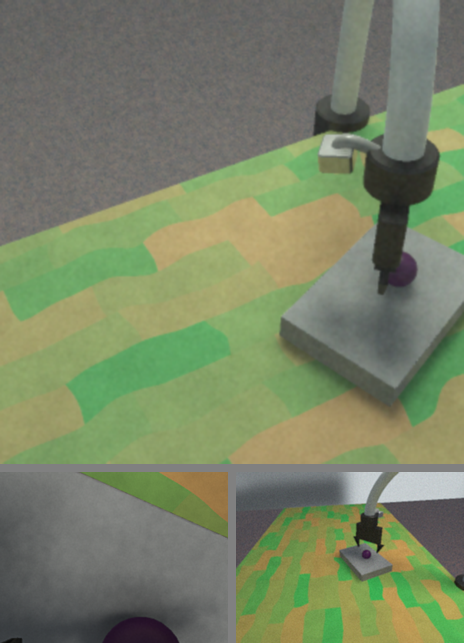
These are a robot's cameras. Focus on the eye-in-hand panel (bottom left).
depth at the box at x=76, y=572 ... 0.17 m.
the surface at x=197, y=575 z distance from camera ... 0.17 m.
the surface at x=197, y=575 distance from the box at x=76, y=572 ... 0.07 m.
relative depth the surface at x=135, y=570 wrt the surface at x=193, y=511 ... -0.03 m.
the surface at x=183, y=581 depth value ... 0.17 m.
